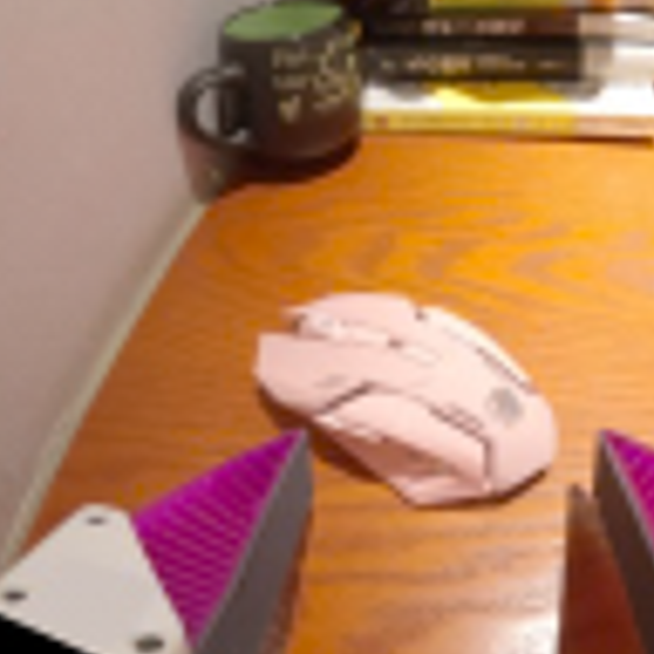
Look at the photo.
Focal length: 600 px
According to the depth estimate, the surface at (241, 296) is 312 millimeters from the camera.
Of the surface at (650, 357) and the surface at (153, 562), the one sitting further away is the surface at (650, 357).
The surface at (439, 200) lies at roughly 342 millimeters from the camera.
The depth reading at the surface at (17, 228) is 224 millimeters.
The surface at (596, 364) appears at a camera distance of 244 millimeters.
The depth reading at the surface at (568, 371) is 244 millimeters.
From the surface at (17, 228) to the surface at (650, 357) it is 279 millimeters.
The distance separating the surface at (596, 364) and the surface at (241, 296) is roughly 178 millimeters.
